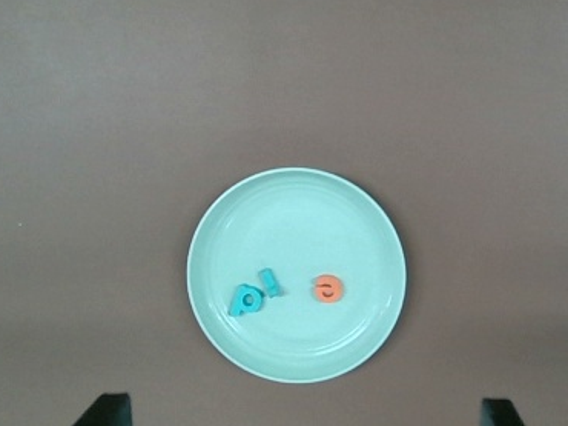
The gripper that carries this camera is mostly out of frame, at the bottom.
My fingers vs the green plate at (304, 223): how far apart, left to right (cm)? Just about 2.8 cm to the left.
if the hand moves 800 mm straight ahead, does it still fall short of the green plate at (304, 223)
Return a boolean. False
